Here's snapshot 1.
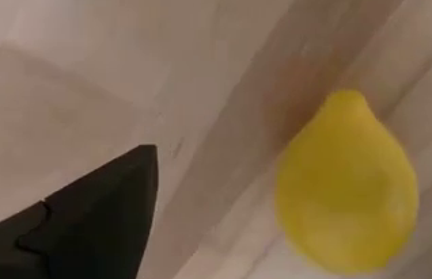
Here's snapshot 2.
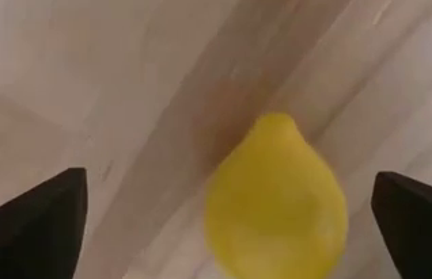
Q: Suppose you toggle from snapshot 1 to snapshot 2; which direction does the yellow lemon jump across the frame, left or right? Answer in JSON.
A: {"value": "left"}
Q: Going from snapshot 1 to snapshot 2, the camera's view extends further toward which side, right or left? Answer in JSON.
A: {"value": "right"}
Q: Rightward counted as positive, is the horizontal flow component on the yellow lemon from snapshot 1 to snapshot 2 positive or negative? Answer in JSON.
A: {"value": "negative"}
